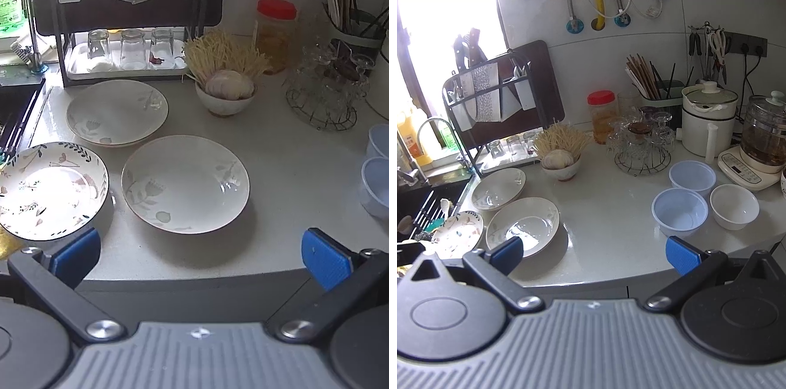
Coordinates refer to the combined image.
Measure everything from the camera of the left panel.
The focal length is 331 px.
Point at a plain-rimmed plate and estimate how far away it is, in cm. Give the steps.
Location: (185, 182)
Endpoints: (121, 184), (250, 184)
Size in the image = 250 - 121 = 129 px
Actual size: about 18.7 cm
Depth = focal length * actual size / size in the image = 331 * 18.7 / 129 = 48.0 cm
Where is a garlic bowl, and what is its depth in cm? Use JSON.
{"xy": [227, 94], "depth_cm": 57.4}
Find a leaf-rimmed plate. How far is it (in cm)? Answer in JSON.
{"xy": [49, 190], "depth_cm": 47.0}
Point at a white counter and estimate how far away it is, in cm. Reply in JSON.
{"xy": [282, 160], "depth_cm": 57.6}
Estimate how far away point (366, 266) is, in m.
0.089
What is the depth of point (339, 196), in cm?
53.1
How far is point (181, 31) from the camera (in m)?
0.712
